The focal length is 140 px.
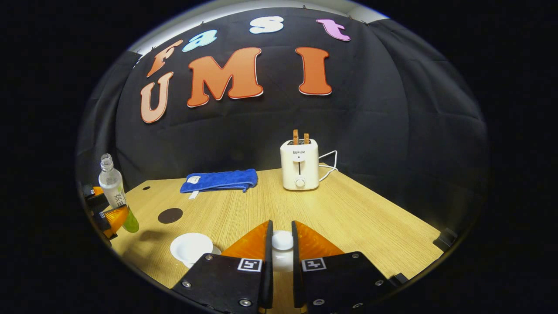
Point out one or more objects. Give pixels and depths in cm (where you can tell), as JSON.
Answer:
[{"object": "dark round coaster", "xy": [170, 216], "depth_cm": 31.7}, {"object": "wooden table", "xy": [357, 218], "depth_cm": 27.7}, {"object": "open teacup", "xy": [190, 248]}, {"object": "folded blue towel", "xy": [220, 179], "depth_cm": 57.0}, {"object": "cream toaster", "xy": [300, 165], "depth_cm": 45.8}, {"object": "bottle", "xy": [112, 186]}]

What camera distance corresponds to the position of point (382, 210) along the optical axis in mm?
273

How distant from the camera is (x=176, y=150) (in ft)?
2.02

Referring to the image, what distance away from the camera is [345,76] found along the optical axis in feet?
1.89

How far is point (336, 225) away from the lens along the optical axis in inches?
10.63

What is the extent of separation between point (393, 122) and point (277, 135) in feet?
2.13

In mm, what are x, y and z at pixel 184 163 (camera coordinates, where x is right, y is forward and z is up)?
(-527, 650, -17)

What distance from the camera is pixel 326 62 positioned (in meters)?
0.53

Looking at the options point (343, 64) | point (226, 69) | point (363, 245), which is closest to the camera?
point (363, 245)

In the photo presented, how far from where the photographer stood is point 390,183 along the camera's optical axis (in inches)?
24.18

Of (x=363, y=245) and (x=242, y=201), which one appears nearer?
(x=363, y=245)

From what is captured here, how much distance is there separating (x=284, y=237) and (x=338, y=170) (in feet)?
2.53

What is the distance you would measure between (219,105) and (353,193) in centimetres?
69.2

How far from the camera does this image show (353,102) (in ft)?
2.11

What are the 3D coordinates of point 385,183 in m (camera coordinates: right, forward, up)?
(0.626, 0.636, -0.149)

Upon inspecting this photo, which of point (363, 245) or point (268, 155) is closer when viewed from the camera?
point (363, 245)

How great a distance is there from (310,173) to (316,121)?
35.3 centimetres

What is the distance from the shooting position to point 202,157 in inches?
25.71
